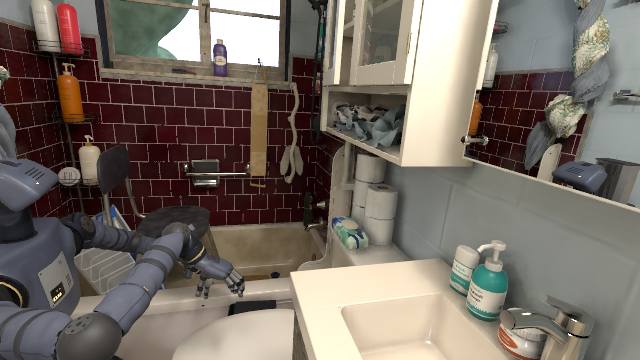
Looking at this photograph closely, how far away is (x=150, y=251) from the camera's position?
720mm

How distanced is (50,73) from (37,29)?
0.831 ft

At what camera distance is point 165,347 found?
4.715ft

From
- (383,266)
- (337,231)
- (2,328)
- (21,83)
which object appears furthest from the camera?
(21,83)

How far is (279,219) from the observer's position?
7.326 ft

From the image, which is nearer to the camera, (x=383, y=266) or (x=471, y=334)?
(x=471, y=334)

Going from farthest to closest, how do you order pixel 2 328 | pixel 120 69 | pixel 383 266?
pixel 120 69, pixel 383 266, pixel 2 328

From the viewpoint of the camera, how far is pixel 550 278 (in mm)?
570

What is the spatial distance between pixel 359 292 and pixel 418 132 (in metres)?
0.38

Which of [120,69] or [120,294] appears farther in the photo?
[120,69]

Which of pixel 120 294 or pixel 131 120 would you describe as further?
pixel 131 120

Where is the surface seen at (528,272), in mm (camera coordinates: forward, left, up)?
(613, -415, -184)

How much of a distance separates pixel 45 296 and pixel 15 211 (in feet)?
0.77

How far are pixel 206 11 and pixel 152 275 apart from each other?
1669 millimetres

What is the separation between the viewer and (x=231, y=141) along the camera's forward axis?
1.99 meters

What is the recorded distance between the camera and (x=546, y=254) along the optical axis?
577 mm

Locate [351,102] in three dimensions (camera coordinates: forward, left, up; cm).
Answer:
(126.4, -12.9, 31.8)

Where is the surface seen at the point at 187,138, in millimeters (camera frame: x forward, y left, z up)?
(1921, 827, 259)

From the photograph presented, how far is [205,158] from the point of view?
1982 millimetres

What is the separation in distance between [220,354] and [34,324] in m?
0.61

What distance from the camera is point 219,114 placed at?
6.333 ft

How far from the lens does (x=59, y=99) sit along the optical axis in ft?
5.45

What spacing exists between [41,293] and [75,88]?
122.4 centimetres
